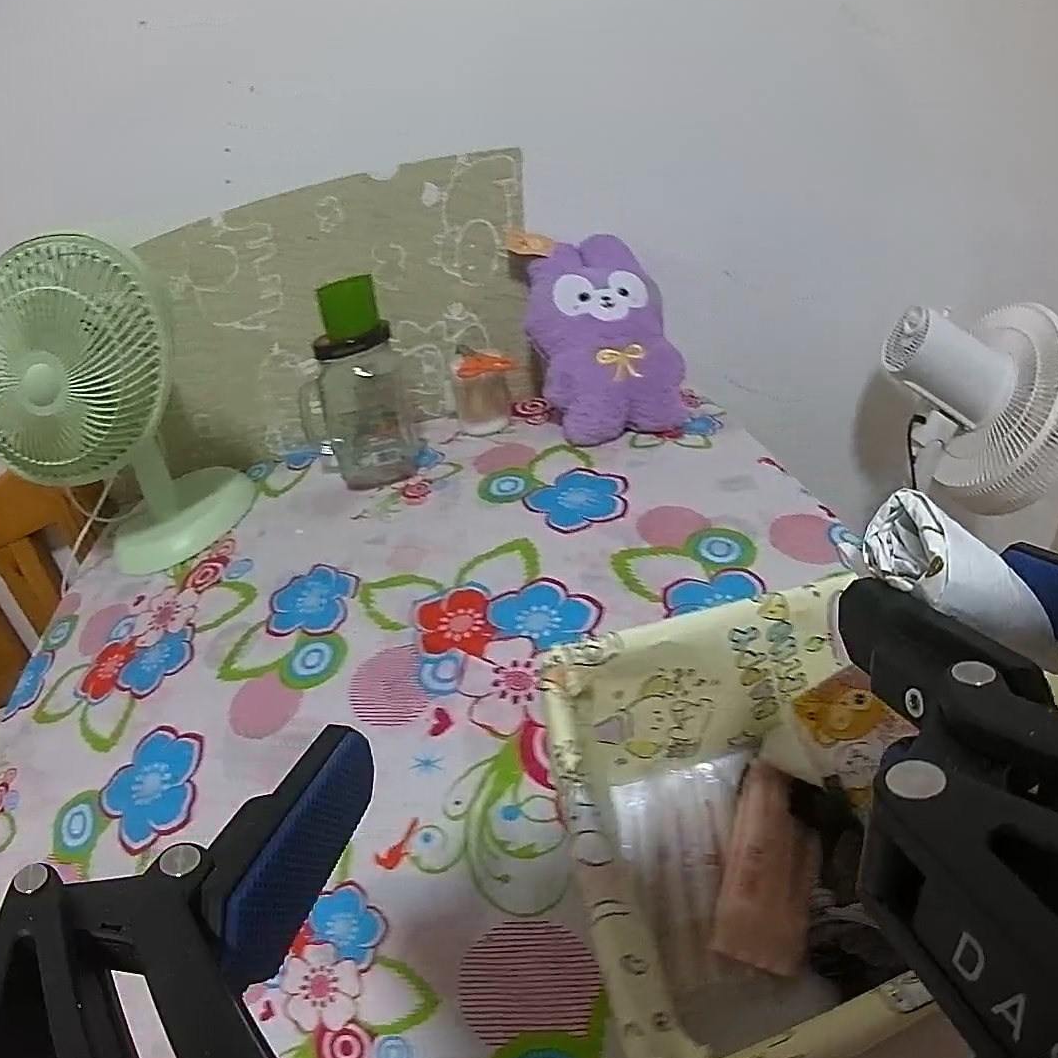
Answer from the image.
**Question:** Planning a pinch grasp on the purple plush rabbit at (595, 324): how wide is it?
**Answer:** approximately 11.6 cm

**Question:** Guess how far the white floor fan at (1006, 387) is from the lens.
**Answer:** approximately 60.9 cm

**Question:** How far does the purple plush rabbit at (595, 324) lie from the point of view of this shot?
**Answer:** approximately 53.3 cm

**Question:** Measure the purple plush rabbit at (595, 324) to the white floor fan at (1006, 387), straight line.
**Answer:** approximately 48.6 cm

